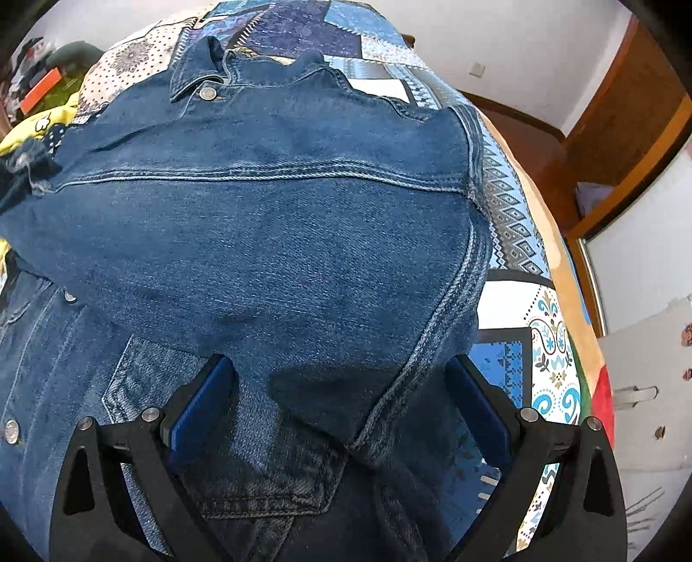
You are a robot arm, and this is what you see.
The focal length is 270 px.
I wonder if point column 392, row 210 is further away from the camera than point column 214, row 448. Answer: Yep
Find the patchwork bedspread and give the pixel. Answer: column 514, row 243
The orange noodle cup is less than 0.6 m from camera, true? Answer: No orange noodle cup in view
How far away from the viewer does point column 330, row 461 sit? Roughly is fine. Answer: 0.09 m
